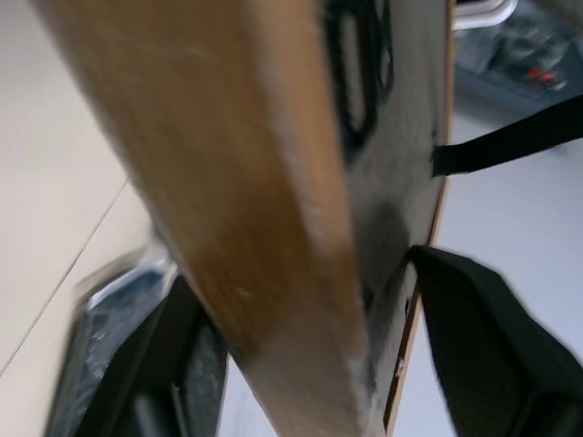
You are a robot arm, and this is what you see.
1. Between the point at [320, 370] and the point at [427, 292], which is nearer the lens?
point at [320, 370]
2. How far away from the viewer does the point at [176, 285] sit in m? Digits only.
0.076
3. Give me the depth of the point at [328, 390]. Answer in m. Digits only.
0.072
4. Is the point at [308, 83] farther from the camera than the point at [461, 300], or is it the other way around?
point at [461, 300]
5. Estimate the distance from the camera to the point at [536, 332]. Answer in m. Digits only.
0.065
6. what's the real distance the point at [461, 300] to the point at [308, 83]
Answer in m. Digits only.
0.052
